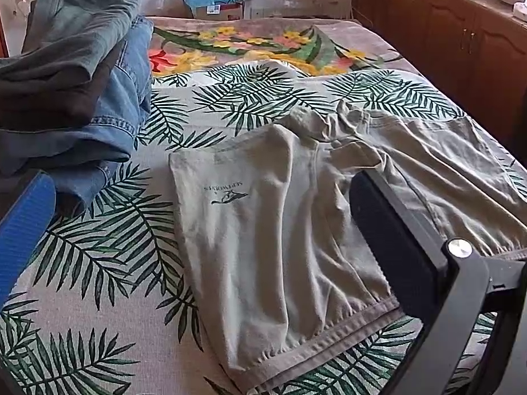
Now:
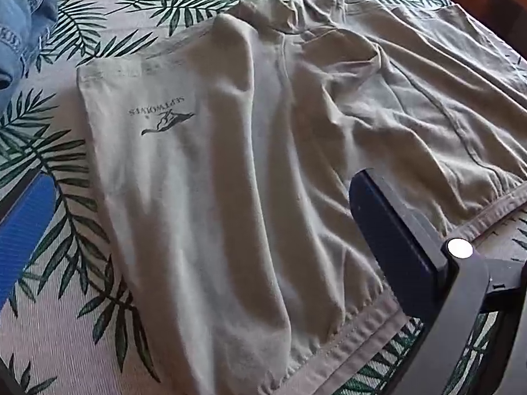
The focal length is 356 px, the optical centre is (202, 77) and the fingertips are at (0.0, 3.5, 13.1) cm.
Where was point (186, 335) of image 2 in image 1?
[226, 323]
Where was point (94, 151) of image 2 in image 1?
[179, 211]
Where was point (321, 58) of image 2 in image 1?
[342, 162]
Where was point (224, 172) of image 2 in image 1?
[262, 233]
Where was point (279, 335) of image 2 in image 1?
[281, 326]
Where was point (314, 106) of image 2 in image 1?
[329, 196]
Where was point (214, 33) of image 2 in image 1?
[268, 139]
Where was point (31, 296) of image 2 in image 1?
[125, 294]
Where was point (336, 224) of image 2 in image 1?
[328, 272]
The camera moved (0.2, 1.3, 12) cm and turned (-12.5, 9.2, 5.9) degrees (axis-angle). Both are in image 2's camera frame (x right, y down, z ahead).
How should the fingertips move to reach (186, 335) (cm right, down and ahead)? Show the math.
Match in image 1: (226, 323)
Lens distortion: too large to triangulate
Depth ≈ 12.2 cm
Right of the camera ≈ -0.7 cm
Down from the camera ≈ 10.9 cm
From the fingertips = (right, down, depth) − fingertips = (-0.7, 10.9, 12.2) − (0.0, 3.5, 13.1) = (-0.7, 7.4, -0.9) cm
Between the fingers? no
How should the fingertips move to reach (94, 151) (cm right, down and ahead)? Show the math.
Match in image 1: (179, 211)
Lens distortion: too large to triangulate
Depth ≈ 20.7 cm
Right of the camera ≈ -6.6 cm
Down from the camera ≈ 4.5 cm
From the fingertips = (right, down, depth) − fingertips = (-6.6, 4.5, 20.7) − (0.0, 3.5, 13.1) = (-6.6, 1.0, 7.6) cm
Between the fingers? no
